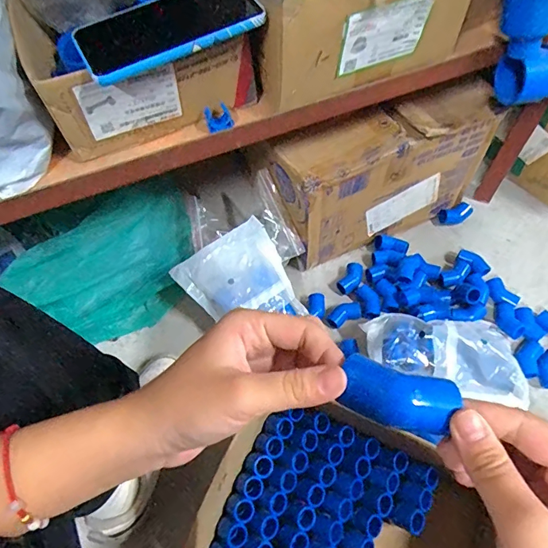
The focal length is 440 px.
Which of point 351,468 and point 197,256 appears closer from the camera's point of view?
point 351,468

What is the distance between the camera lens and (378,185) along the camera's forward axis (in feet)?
2.018

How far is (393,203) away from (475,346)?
0.790ft

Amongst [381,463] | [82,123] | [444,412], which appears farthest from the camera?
[381,463]

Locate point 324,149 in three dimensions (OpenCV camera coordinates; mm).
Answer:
(67, -166, 579)

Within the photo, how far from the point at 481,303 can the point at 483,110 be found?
0.277m

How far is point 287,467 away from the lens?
1.780 feet

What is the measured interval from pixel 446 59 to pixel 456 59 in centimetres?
1.1

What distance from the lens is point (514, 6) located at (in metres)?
0.437

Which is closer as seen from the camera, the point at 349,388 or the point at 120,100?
the point at 349,388

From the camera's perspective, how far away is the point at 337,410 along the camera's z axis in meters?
0.571

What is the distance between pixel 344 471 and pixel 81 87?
505mm

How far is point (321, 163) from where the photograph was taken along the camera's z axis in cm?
56.5

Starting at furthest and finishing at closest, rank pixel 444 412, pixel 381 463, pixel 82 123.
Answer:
1. pixel 381 463
2. pixel 82 123
3. pixel 444 412

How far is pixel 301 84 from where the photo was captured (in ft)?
1.413

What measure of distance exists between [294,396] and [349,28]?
34.3 centimetres

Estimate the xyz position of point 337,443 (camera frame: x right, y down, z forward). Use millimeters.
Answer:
(80, 215, 556)

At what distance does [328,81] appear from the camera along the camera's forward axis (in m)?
0.443

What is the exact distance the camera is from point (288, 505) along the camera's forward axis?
1.729 feet

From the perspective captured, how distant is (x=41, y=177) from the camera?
43.7 centimetres

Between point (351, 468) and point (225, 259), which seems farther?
point (225, 259)

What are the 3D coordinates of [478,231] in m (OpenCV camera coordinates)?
(0.348, -0.072, 0.744)

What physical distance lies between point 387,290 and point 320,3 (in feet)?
1.430
